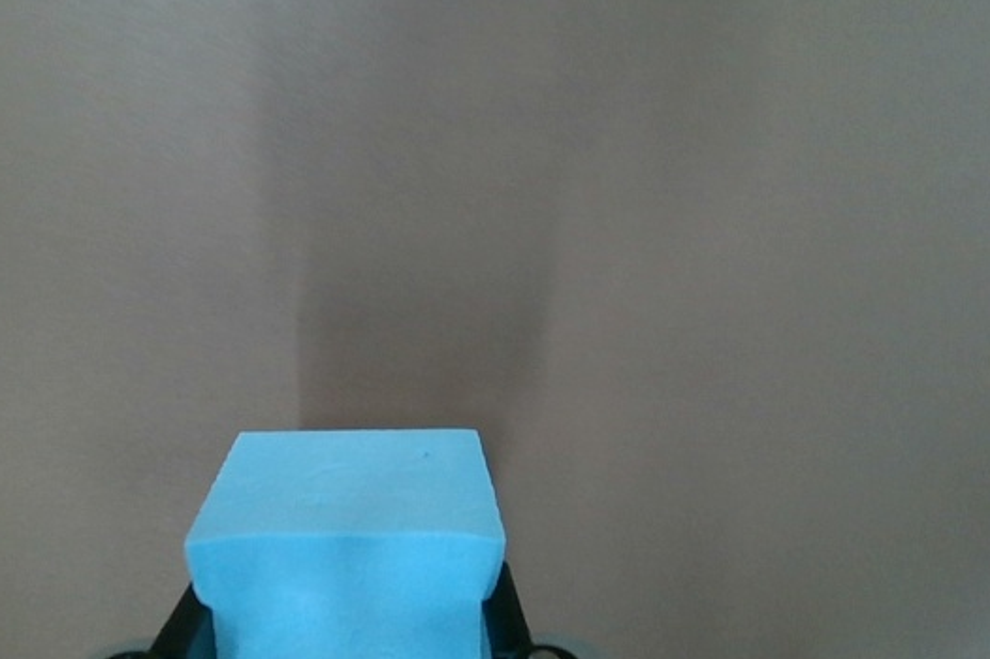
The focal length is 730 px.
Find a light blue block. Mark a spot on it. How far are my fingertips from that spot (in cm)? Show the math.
Where the fingertips would meet: at (353, 595), depth ≈ 16.4 cm
Light blue block: at (345, 548), depth ≈ 13.0 cm
Ahead = object depth - fingertip depth = 13.0 - 16.4 = -3.4 cm
Right of the fingertips ≈ 0.1 cm
Down from the fingertips ≈ -2.1 cm
Total distance = sqrt(ahead^2 + right^2 + down^2) = sqrt((-3.4)^2 + 0.1^2 + (-2.1)^2) = 4.0 cm
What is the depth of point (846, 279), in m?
0.230
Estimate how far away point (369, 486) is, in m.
0.146
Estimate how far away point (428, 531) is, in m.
0.130
